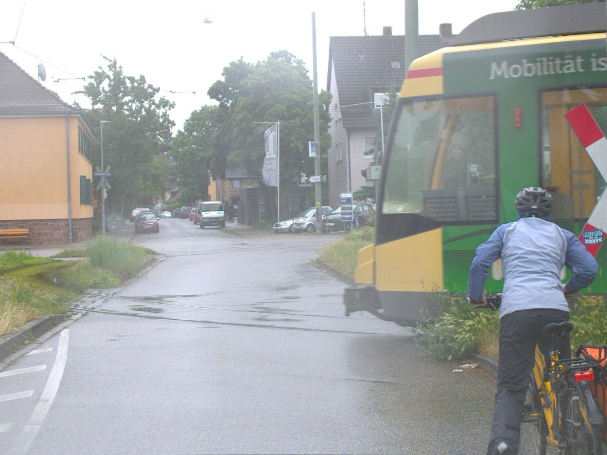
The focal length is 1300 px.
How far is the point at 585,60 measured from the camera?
12091 mm

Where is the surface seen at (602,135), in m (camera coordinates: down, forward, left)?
(-0.84, 12.05, -2.76)

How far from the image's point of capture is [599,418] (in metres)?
6.00

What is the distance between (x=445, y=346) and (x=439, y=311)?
0.87 m

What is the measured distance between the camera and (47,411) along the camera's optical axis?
30.3 ft

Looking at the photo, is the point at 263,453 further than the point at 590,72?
No

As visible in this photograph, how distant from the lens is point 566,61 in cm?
1214

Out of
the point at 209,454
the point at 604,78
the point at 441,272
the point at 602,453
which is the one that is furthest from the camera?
the point at 441,272

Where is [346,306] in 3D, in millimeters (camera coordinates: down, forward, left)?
(858, 14195, -472)

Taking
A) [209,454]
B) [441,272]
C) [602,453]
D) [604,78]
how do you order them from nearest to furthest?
[602,453]
[209,454]
[604,78]
[441,272]

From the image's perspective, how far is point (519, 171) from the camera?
12404 mm

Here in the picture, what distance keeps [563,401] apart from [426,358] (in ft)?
18.8

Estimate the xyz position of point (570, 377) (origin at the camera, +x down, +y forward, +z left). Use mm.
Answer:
(701, 6122, -1253)

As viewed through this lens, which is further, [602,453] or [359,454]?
[359,454]

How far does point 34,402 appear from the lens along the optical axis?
8.89 meters

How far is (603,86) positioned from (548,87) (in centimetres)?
52

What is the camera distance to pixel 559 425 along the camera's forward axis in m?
6.51

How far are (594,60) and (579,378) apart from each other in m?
6.59

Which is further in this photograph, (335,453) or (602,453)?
(335,453)

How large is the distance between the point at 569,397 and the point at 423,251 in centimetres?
697

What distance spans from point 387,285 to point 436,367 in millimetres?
1536

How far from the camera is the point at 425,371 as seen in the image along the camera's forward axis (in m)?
11.9

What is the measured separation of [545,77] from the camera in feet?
40.1
